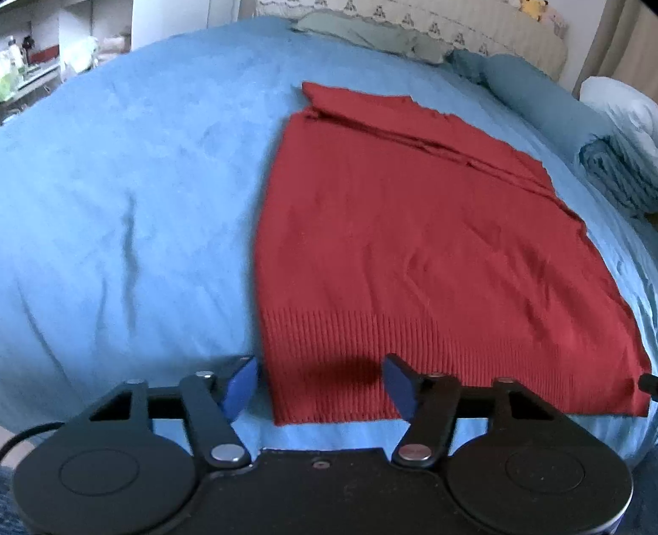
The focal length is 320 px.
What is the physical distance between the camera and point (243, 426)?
136 millimetres

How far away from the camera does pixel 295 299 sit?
0.578 feet

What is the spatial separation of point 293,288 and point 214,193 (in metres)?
0.110

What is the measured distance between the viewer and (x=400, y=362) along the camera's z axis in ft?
0.416

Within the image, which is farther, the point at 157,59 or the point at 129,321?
the point at 157,59

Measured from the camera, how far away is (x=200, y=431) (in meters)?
0.064

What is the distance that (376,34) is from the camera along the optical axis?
109.7cm

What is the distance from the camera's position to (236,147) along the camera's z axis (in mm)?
283

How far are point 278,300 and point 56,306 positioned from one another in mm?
140

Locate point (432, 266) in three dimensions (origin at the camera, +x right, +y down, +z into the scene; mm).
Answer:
(76, -2, 222)

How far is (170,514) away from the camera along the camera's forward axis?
36 millimetres

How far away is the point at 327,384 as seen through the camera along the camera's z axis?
0.151 meters

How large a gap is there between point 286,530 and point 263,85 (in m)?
0.531

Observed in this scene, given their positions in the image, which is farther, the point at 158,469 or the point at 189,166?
the point at 189,166

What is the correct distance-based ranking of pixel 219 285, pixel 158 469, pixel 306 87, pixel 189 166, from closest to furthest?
pixel 158 469 → pixel 219 285 → pixel 189 166 → pixel 306 87

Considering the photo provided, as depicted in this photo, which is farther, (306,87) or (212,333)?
(306,87)

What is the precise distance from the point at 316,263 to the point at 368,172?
13.9 centimetres

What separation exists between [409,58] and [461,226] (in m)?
1.226

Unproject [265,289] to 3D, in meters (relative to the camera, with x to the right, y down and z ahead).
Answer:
(-0.036, 0.012, 0.177)

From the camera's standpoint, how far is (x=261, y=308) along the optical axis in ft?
0.553

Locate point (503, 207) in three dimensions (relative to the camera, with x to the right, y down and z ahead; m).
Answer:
(0.205, -0.074, 0.328)

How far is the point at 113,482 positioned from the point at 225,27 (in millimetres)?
1283

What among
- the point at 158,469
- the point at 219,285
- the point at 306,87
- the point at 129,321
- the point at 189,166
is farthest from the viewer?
the point at 306,87
